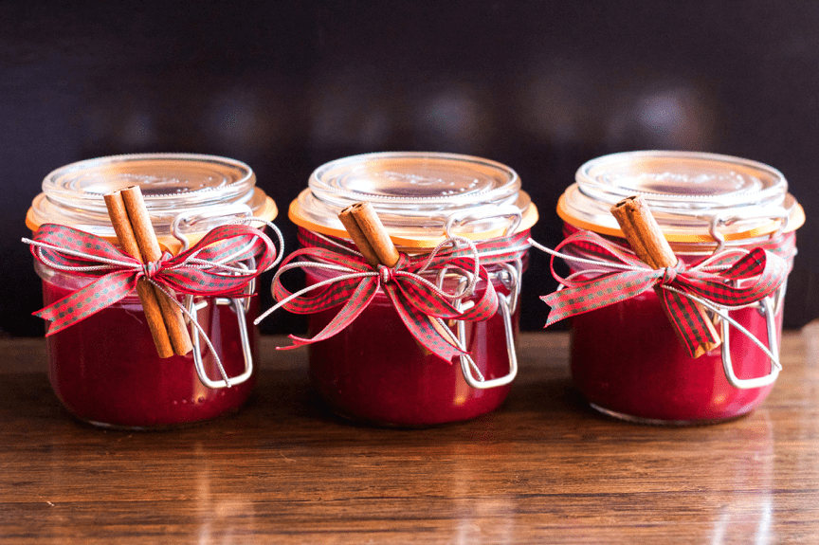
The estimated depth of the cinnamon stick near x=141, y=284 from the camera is 48 centimetres.
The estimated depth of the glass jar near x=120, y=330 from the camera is 49 centimetres.
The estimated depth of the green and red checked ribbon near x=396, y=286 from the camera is 48 centimetres.
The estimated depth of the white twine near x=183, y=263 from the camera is 47 centimetres.
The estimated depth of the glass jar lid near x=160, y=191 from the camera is 51 centimetres.
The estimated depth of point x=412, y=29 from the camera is 57 centimetres.
